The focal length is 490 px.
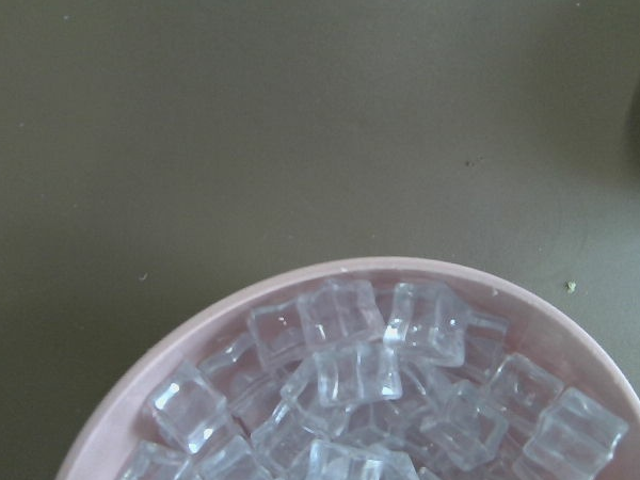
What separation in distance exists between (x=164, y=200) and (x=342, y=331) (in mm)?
111

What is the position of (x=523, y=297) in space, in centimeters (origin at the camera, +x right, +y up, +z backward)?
(6.4, -1.8, -15.6)

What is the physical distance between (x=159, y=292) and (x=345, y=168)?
108 millimetres

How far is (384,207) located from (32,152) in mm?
167

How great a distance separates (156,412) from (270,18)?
0.602 ft

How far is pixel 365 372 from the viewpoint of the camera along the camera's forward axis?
18.1 centimetres

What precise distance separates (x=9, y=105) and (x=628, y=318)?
32.9 cm

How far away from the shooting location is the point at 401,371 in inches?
7.15

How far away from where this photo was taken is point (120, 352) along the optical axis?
0.755ft

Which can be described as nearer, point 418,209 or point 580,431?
point 580,431

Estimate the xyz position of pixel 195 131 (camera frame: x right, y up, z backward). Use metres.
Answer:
(-0.059, 0.051, -0.234)

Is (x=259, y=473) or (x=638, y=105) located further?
(x=638, y=105)

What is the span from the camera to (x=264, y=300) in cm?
17.3

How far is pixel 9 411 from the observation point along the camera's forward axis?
8.77 inches

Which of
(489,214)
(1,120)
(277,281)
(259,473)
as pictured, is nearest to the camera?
(277,281)

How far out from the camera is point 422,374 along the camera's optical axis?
0.592 feet

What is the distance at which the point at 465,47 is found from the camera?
9.98 inches

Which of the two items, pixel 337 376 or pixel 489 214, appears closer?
pixel 337 376

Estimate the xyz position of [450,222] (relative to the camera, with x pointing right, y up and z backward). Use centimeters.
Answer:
(6.7, 0.9, -25.4)

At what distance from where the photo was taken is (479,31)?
0.255 meters

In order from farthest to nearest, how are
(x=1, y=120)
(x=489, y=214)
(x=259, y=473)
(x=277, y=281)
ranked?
(x=489, y=214) > (x=1, y=120) > (x=259, y=473) > (x=277, y=281)

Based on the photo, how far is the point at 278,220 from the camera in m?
0.240

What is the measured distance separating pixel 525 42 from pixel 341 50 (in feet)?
0.321
